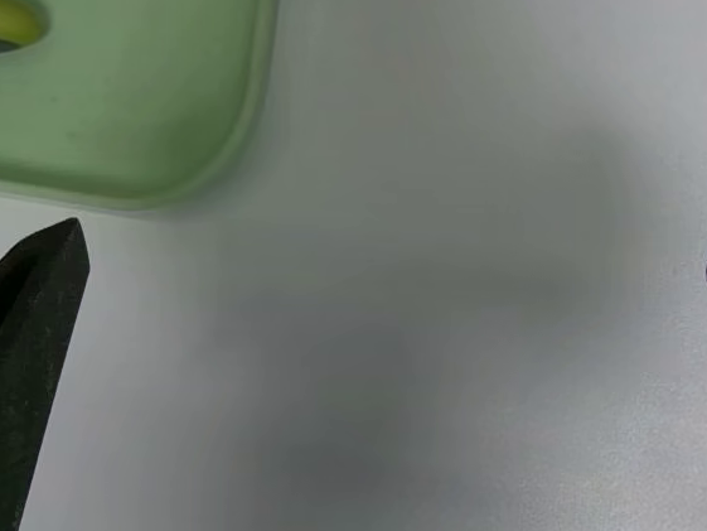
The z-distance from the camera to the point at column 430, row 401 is 8.1 in.
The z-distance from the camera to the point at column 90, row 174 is 8.6 in.
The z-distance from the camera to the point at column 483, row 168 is 7.8 in.
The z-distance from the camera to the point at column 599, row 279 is 7.7 in.
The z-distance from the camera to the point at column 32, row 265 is 4.1 in.
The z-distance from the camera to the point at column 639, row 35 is 7.5 in.
